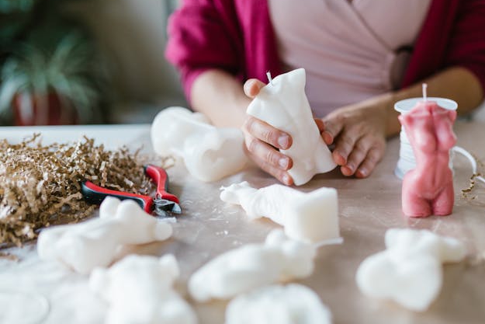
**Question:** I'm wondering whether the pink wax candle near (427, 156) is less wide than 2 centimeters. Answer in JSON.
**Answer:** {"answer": false}

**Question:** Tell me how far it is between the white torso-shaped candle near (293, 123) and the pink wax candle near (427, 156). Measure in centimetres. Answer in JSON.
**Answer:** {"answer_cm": 13.4}

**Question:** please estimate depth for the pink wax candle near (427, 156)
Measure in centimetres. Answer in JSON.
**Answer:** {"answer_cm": 66.0}

